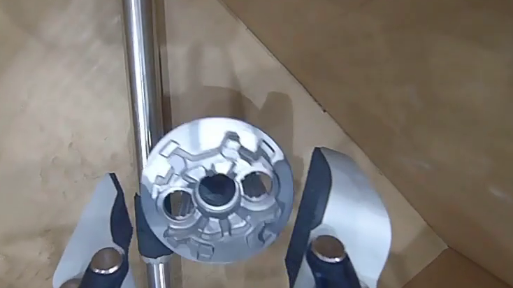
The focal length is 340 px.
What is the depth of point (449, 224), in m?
0.17
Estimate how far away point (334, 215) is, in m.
0.09
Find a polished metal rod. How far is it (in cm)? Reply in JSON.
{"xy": [140, 69], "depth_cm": 15.2}
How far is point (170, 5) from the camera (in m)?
0.16
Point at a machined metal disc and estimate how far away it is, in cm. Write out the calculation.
Location: (216, 198)
Opposite edges: (140, 190), (293, 190)
Size in the image = 293 − 140 = 153 px
Real size ≈ 5.6 cm
Distance from the camera = focal length × real size ÷ size in the image = 340 × 5.6 ÷ 153 = 12.4 cm
